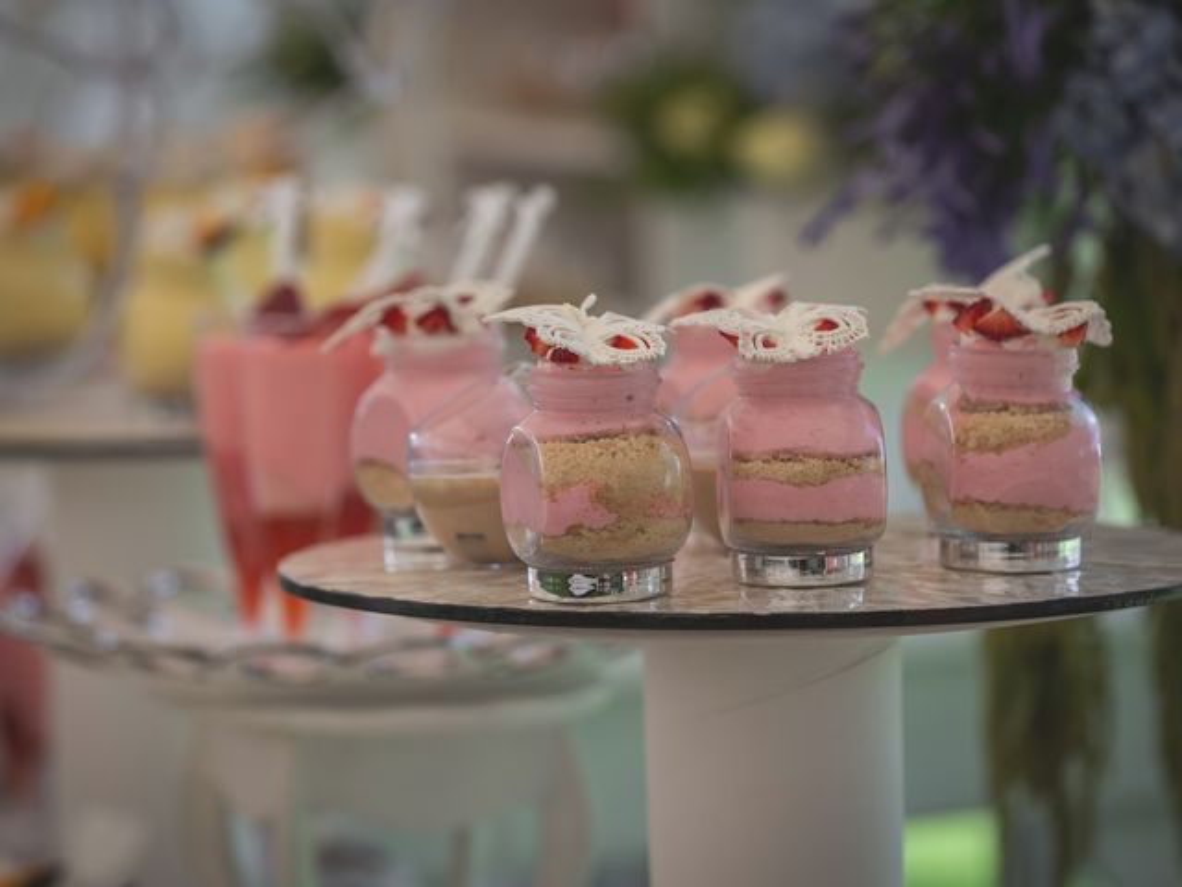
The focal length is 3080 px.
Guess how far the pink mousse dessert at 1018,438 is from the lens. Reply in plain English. Roughly 98.6 centimeters from the viewpoint.
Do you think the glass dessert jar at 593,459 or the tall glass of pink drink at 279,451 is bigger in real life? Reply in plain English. The tall glass of pink drink, in real size.
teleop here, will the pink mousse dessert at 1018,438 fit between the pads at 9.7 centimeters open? yes
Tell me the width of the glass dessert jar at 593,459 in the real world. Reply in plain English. Looks like 5.8 centimeters.
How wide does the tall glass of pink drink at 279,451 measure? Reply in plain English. Maybe 6.0 centimeters.
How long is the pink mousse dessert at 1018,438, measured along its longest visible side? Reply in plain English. That's around 8.5 centimeters.
